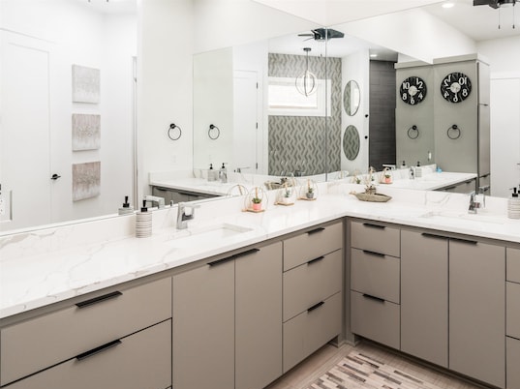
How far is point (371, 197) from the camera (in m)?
3.073
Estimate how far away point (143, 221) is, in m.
2.004
